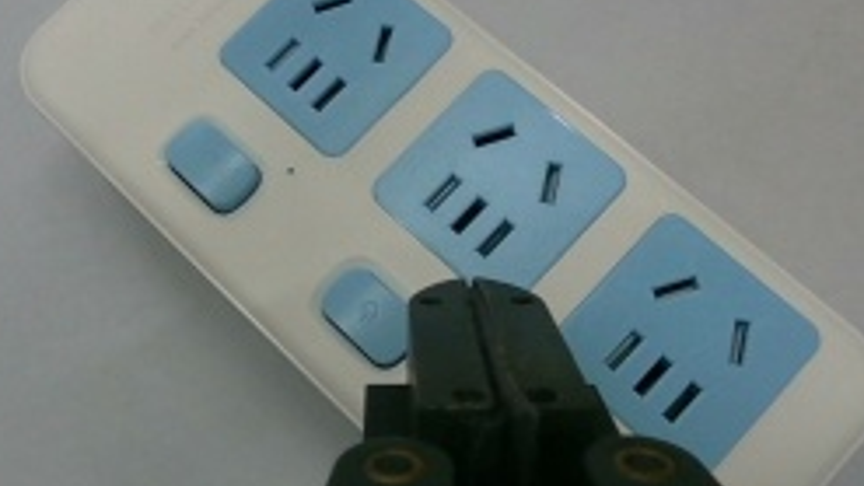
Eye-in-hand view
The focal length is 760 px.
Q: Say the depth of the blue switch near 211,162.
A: 0.142 m.
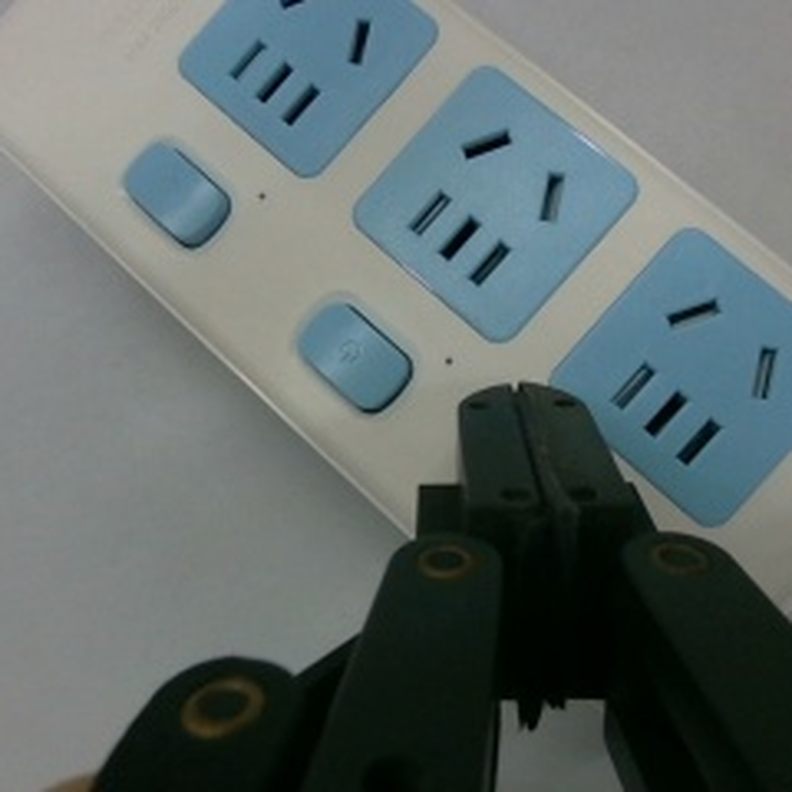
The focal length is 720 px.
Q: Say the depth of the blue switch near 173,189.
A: 0.120 m.
